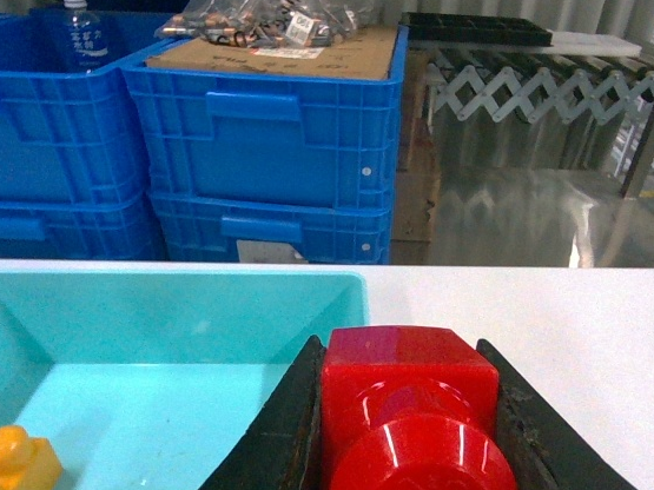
<question>How much extra depth does point x=500, y=117 have over point x=55, y=107? A rough figure will do. Answer in a sentence.</question>
<answer>Point x=500, y=117 is farther by 35 inches.</answer>
<question>How much extra depth does point x=643, y=75 have over point x=352, y=369? A rough figure will do. Answer in a sentence.</question>
<answer>Point x=643, y=75 is farther by 51 inches.</answer>
<question>How much extra depth does point x=546, y=333 have over the red block @ x=407, y=419? A rough figure will do. Answer in a sentence.</question>
<answer>Point x=546, y=333 is farther by 16 inches.</answer>
<question>I'd like the distance from the camera to point x=107, y=152. A rough figure will do. Answer in a sentence.</question>
<answer>It's roughly 22 inches from the lens.</answer>
<question>Checking: how far is point x=352, y=369 from point x=500, y=117? A rough figure will do. Answer in a sentence.</question>
<answer>My estimate is 58 inches.</answer>
<question>Depth estimate for point x=86, y=198, please. A rough figure will do. Tell me briefly.</question>
<answer>23 inches, roughly.</answer>
